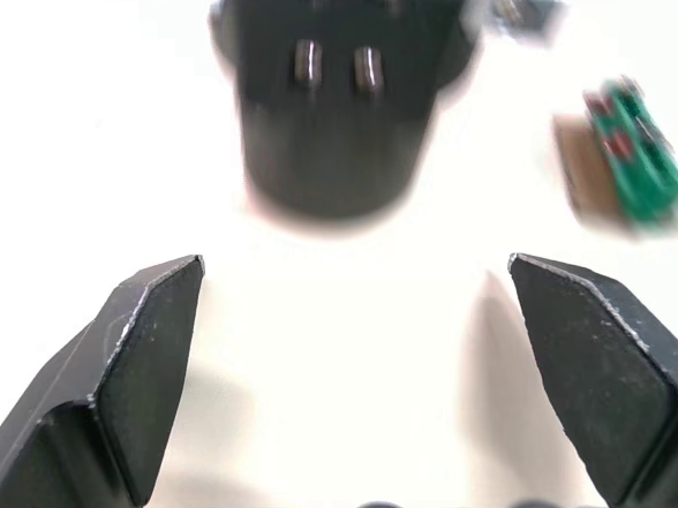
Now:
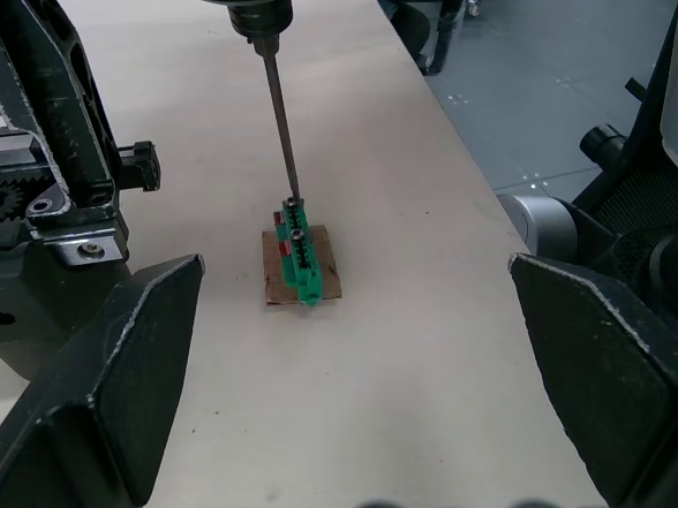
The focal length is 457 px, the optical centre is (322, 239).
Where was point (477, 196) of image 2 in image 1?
out of view
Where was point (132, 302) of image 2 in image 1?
on the gripper
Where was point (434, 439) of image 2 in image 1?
out of view
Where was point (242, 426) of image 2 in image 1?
hidden
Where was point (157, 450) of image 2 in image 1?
on the gripper
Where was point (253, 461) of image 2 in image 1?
hidden
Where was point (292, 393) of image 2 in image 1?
hidden
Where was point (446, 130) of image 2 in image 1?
out of view
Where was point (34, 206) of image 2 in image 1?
out of view
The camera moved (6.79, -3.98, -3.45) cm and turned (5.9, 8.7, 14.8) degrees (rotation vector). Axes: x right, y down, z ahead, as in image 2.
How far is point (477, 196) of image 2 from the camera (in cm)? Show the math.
In image 1: out of view, so can't triangulate
Depth by eye ~ 20.9 cm
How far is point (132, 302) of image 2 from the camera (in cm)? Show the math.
In image 1: it moves with the camera, so can't triangulate
Depth by eye ~ 7.1 cm
